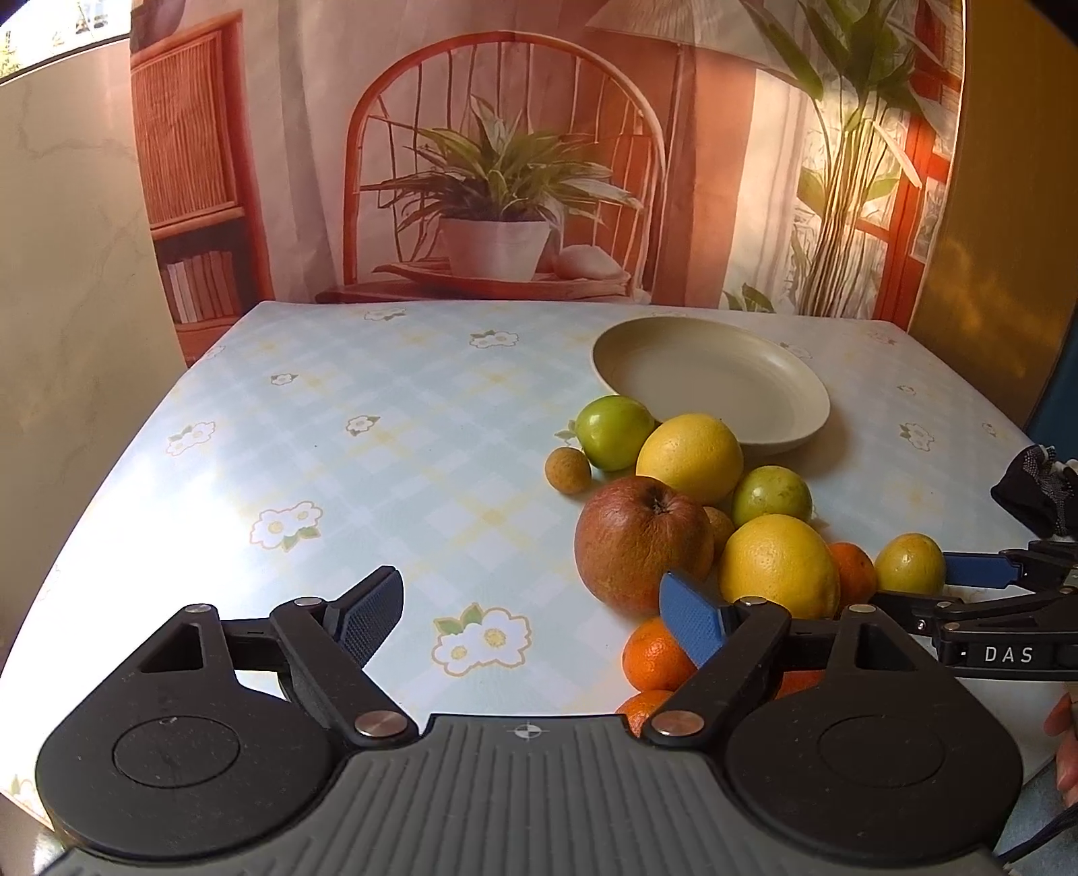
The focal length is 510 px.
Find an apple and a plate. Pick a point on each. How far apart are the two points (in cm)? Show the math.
Apple: at (638, 530), depth ≈ 20.5 cm
Plate: at (675, 363), depth ≈ 41.6 cm
Difference across the image ≈ 13.6 cm
Depth difference = 41.6 − 20.5 = 21.1 cm
Total distance = √(difference across the image² + depth difference²) = √(13.6² + 21.1²) = 25.1 cm
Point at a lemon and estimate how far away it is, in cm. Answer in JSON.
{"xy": [694, 451], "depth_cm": 25.7}
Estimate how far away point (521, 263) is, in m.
0.620
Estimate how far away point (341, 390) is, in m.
0.384
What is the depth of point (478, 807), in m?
0.046
